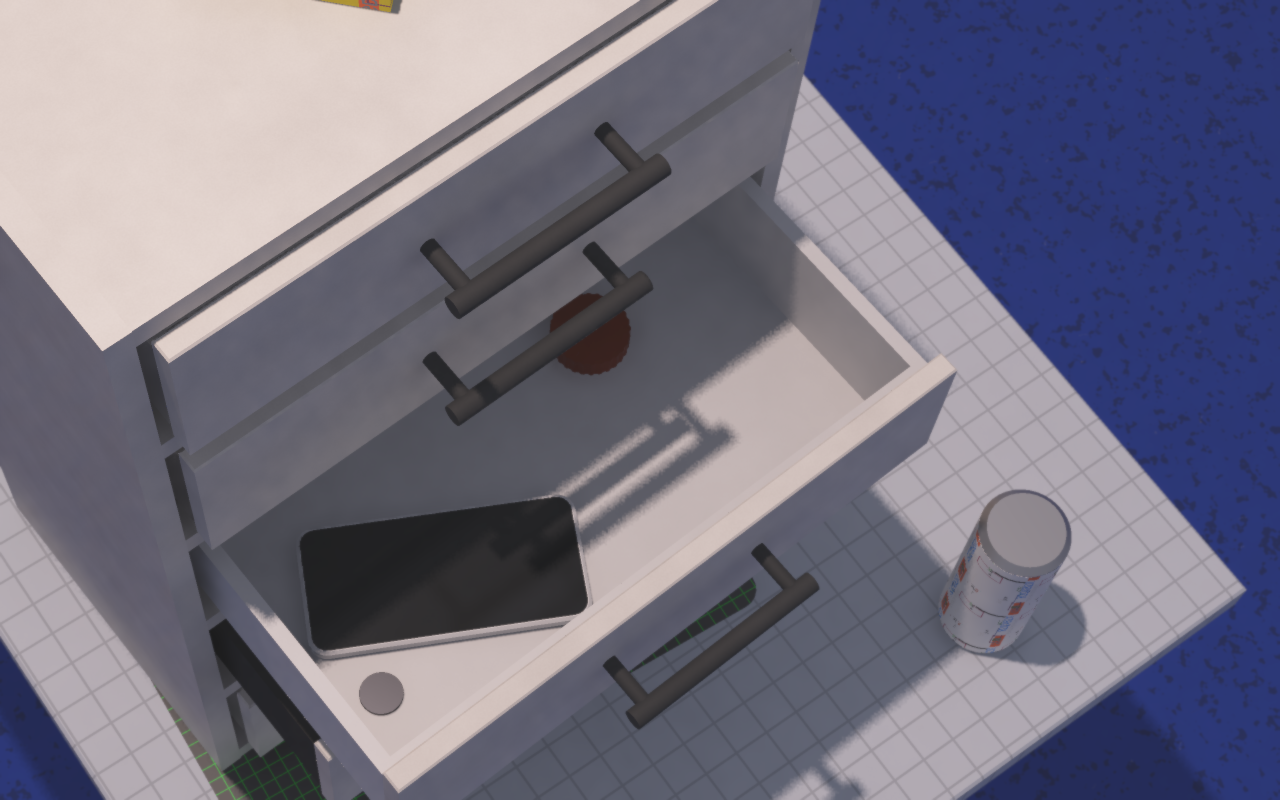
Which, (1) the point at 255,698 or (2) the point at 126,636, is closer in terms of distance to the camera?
(1) the point at 255,698

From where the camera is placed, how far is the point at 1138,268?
2327 millimetres

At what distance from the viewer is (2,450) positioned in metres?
1.37

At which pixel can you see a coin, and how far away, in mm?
(381, 693), 1204 mm

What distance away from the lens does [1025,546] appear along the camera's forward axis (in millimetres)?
1367

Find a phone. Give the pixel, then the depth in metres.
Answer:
[442,576], 1.226 metres

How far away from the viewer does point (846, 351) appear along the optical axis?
50.26 inches

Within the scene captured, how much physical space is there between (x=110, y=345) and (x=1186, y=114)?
1670mm

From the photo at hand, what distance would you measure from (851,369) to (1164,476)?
102.2cm

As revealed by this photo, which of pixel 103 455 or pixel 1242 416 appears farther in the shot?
pixel 1242 416

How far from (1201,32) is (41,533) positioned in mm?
1426

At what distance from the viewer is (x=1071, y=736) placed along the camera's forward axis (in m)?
2.12

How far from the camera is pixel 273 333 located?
0.99 metres

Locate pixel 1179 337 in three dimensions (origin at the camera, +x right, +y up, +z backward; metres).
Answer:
(0.506, 0.059, -2.298)

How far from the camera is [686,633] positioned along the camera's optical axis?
1473 millimetres

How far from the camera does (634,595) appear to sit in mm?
1145

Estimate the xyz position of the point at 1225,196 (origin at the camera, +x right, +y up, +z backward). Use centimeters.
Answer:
(56.6, 19.7, -236.9)

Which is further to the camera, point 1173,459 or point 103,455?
point 1173,459

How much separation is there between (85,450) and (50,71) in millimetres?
204
